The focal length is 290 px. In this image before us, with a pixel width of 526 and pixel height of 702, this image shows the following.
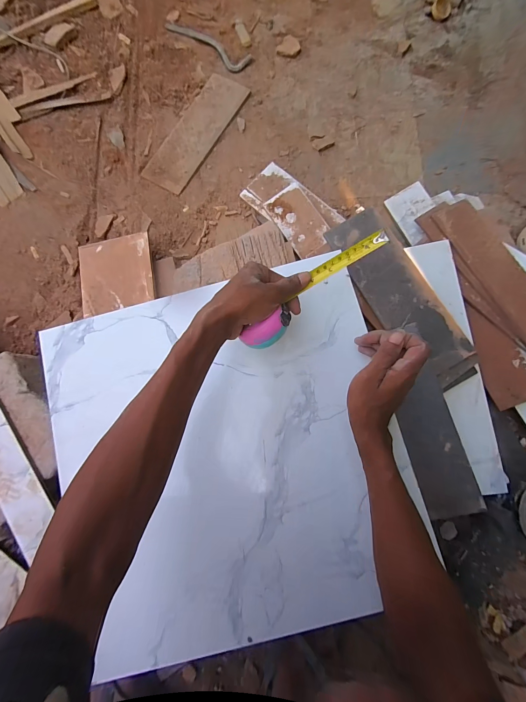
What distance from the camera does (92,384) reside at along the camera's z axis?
0.450 m

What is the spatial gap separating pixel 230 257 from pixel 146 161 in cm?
35.4

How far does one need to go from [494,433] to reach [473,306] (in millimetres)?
209

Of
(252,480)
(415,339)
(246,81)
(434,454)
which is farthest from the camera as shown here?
(246,81)

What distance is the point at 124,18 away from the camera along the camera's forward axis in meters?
0.685

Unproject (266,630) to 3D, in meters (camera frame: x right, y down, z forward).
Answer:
(0.005, 0.369, 0.382)

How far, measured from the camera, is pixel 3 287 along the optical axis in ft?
1.930

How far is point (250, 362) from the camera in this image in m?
0.431

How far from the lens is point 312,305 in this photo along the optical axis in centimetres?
43.7

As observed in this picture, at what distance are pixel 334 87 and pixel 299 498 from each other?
82.5 cm

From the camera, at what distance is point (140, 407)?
0.858ft

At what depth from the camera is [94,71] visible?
661 millimetres

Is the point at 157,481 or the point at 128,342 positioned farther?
the point at 128,342

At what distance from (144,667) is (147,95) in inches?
40.57

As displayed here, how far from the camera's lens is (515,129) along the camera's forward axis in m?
0.587

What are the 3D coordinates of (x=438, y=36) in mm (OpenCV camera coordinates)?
(385, -690, 634)

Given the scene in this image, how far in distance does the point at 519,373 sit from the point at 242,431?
0.453 metres

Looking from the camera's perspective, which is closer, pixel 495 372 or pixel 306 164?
pixel 495 372

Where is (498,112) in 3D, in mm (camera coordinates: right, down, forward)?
(487, -493, 597)

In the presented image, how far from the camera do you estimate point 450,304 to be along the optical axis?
1.599ft

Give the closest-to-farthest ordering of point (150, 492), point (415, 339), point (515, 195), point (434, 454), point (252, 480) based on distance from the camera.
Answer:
point (150, 492), point (415, 339), point (252, 480), point (434, 454), point (515, 195)

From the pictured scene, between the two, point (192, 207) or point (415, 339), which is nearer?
point (415, 339)

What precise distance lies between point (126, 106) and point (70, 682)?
0.900 m
